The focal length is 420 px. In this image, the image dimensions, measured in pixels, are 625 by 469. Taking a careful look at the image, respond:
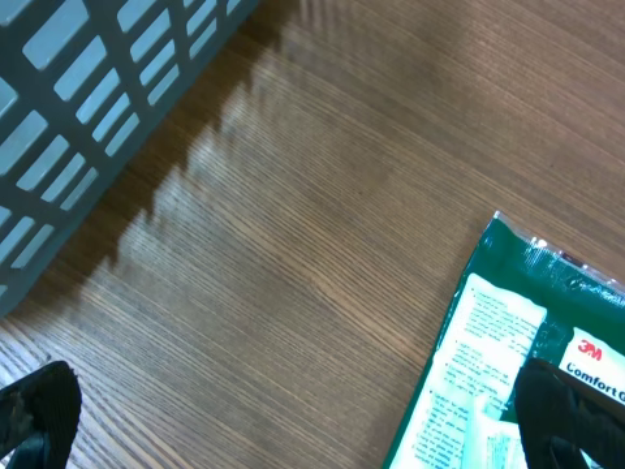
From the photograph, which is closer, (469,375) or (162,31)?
(162,31)

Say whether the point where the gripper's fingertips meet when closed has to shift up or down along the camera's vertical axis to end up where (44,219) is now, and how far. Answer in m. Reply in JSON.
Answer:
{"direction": "up", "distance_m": 0.041}

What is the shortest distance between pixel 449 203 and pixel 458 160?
3.3 centimetres

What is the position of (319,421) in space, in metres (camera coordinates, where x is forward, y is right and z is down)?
(0.253, 0.004, 0.112)

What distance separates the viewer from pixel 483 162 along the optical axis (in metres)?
0.30

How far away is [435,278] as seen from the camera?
27.9cm

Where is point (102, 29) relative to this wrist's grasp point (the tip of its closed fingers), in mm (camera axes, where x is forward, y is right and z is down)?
(65, -78, -113)

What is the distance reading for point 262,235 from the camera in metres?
0.27

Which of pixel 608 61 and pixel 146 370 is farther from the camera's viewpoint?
pixel 608 61

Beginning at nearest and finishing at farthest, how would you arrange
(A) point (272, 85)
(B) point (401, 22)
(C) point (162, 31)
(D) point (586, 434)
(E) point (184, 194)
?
(D) point (586, 434) < (C) point (162, 31) < (E) point (184, 194) < (A) point (272, 85) < (B) point (401, 22)

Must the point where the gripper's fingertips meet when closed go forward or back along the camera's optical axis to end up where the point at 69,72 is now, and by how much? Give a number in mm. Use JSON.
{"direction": "forward", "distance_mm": 63}

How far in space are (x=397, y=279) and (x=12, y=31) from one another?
0.752ft

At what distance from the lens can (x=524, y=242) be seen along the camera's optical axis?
28.4cm

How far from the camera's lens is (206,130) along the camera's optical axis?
28.5cm

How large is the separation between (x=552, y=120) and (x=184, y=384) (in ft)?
1.03

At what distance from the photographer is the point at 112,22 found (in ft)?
0.53

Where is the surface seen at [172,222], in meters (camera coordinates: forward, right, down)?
(0.270, -0.090, -0.008)

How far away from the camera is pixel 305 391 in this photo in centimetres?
25.6

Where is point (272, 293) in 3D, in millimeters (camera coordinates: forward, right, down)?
(267, -25, 37)

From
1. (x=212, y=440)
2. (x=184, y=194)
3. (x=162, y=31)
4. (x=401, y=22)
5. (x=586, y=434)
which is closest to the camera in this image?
(x=586, y=434)

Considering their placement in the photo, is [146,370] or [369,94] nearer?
[146,370]

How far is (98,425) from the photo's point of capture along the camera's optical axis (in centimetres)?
24.2

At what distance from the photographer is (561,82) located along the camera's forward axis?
0.32 metres

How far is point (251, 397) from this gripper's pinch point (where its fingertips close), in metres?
0.17

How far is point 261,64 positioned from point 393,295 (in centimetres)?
18.5

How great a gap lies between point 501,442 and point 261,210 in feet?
0.66

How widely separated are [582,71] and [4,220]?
1.266ft
